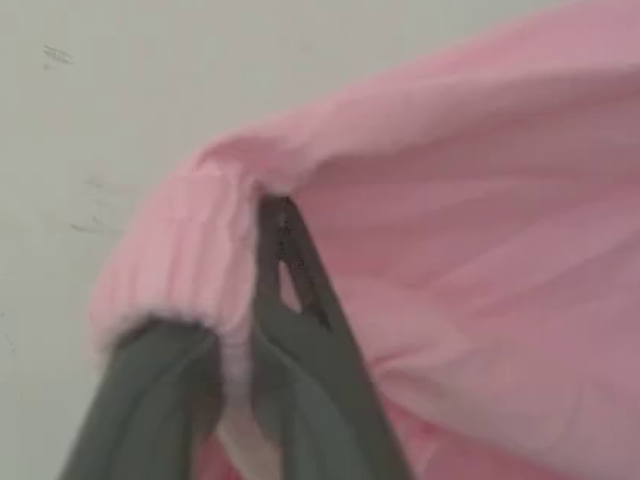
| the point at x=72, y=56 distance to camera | 390 mm |
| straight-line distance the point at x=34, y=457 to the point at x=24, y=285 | 107 mm |
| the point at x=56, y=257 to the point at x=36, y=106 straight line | 86 mm |
